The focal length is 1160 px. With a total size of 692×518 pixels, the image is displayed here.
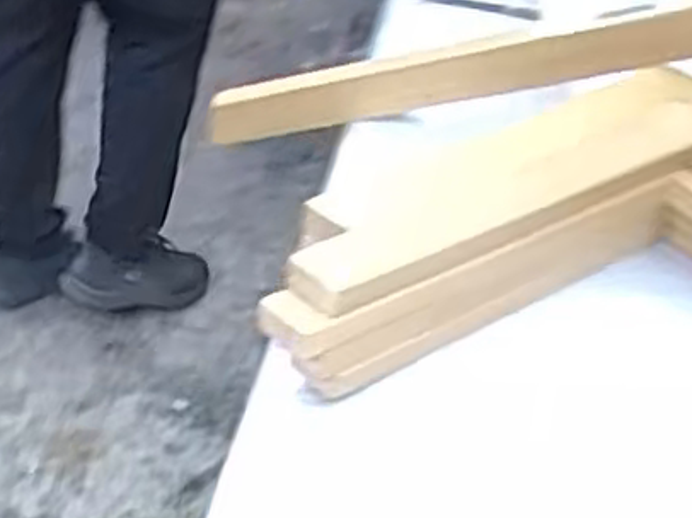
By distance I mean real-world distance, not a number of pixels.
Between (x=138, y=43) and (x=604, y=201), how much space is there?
1.081 meters

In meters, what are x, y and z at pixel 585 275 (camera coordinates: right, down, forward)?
(0.208, 0.014, 1.014)

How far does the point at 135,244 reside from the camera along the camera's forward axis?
2.101 m

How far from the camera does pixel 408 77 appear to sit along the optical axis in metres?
1.207

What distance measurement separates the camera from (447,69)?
119.6cm

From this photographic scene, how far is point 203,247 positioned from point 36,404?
625mm

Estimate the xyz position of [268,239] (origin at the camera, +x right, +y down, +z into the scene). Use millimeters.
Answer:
(-161, -40, 2383)

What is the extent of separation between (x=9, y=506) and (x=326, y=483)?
967 mm

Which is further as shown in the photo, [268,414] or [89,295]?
[89,295]

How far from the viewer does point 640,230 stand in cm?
102.5

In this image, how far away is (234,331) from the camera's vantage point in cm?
213.0

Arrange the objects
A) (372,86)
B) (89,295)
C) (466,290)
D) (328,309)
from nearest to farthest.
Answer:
(328,309)
(466,290)
(372,86)
(89,295)

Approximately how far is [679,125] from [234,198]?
146.6cm

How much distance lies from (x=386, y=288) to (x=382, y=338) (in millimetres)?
43

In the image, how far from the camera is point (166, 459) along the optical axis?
1804 millimetres

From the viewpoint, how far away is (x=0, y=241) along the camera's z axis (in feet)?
6.811

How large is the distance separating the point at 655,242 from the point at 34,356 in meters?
1.219

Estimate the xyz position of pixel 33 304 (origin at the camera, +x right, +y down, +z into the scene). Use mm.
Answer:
(-560, 81, 2052)

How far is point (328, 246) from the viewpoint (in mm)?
819

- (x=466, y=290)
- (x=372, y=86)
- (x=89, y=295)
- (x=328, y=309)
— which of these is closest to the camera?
(x=328, y=309)

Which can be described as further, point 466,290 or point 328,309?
point 466,290

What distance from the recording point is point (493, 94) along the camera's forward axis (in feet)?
3.918
